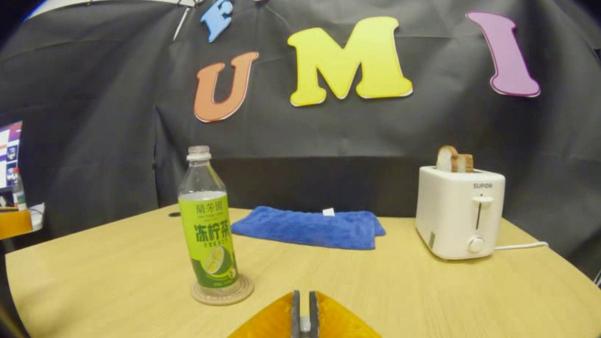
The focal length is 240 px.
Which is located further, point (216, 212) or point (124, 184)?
point (124, 184)

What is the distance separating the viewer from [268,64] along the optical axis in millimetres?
799

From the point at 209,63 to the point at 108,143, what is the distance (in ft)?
2.103

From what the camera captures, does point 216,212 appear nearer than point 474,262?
Yes

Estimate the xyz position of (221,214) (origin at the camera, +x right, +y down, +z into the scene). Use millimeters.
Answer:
(-90, 56, 261)

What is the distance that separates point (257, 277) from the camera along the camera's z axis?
312mm

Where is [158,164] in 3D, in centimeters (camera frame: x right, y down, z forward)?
(-68.5, -5.5, 103.9)

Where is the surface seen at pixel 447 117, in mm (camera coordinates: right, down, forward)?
(363, -162, 519)

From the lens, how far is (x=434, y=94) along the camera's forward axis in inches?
20.79

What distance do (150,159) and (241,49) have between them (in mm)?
712

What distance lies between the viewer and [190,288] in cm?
26.5

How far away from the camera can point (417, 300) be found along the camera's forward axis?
0.737ft

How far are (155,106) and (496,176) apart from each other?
138.0 centimetres

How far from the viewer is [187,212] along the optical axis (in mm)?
245

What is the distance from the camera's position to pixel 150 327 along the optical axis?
0.168 m

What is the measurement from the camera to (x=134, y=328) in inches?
6.26

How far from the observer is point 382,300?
23.6 cm

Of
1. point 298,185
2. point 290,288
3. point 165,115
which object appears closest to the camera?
point 290,288

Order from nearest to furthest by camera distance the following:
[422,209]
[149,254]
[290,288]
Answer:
1. [290,288]
2. [149,254]
3. [422,209]

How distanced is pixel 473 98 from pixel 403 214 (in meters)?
0.405

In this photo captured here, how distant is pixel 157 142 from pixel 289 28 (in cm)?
83.5

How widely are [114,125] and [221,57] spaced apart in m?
0.633

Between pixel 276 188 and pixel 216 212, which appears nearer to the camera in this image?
pixel 216 212
